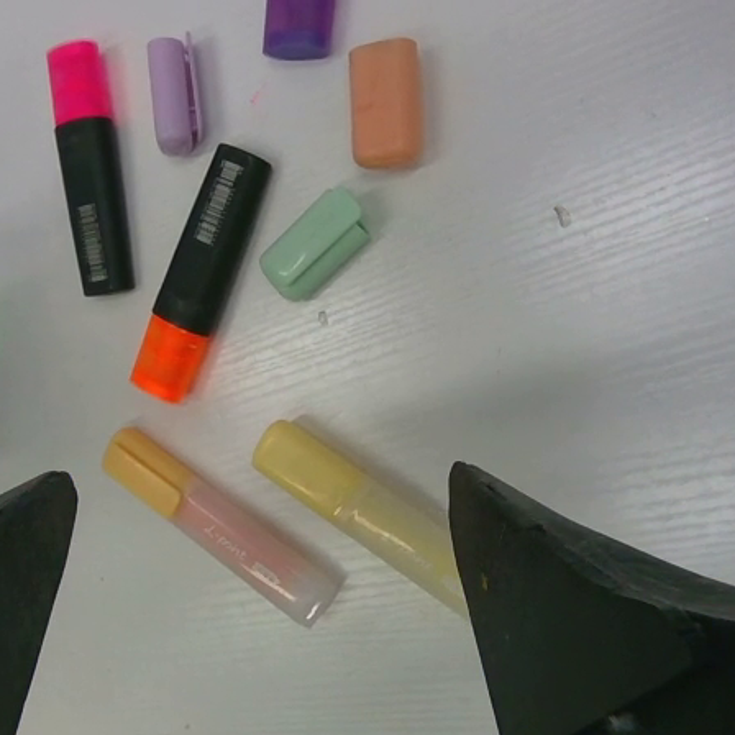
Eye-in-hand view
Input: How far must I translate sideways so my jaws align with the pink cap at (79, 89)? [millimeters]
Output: 78 mm to the left.
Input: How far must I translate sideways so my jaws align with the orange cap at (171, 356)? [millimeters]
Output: 40 mm to the left.
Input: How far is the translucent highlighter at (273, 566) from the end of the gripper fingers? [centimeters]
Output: 12.1 cm.
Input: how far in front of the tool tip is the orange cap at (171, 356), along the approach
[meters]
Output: 0.103 m.
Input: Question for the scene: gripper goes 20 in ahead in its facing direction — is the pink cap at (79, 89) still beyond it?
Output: No.
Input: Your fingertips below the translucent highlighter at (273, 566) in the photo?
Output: No.
